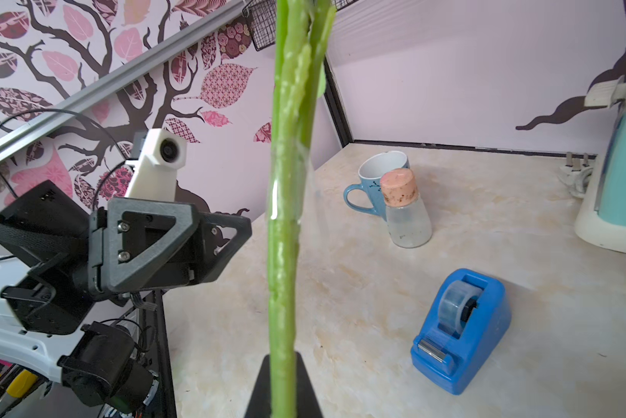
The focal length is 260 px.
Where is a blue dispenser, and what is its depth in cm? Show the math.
Location: (462, 330)
Edge pixels: (428, 378), (493, 278)
Span in pixels = sqrt((493 - 428)^2 + (378 - 278)^2) = 119 px
Actual span ≈ 12.2 cm
Distance from the camera = focal length * actual span / span in pixels = 260 * 12.2 / 119 = 26.7 cm
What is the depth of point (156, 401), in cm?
42.9
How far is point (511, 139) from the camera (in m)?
0.498
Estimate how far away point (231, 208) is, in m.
0.781
